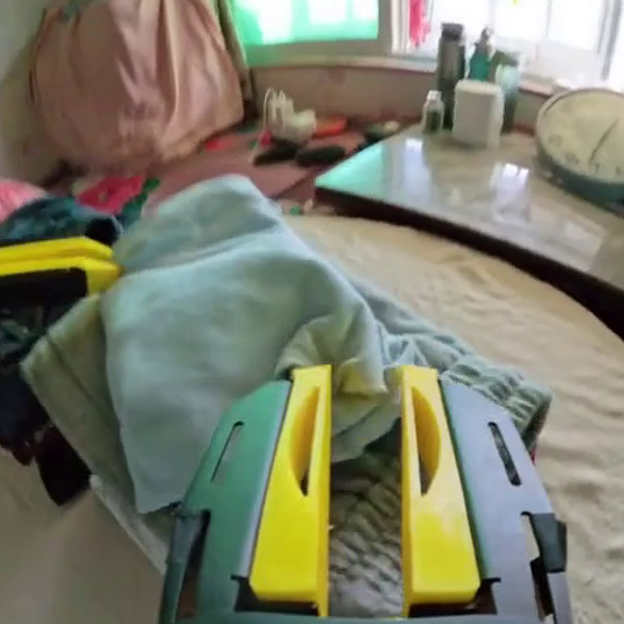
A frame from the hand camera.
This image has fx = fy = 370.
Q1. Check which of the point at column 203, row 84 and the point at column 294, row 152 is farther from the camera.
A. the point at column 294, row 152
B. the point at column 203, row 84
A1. B

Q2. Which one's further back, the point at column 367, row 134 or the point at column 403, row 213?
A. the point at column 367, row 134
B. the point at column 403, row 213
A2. A

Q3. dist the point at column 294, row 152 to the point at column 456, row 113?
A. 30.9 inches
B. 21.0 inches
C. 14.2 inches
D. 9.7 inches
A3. B

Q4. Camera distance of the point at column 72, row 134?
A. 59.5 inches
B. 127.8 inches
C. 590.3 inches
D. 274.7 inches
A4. A

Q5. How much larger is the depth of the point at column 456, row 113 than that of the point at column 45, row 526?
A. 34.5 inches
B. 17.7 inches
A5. B

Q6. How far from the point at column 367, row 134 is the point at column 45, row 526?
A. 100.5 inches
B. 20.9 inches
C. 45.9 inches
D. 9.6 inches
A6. C

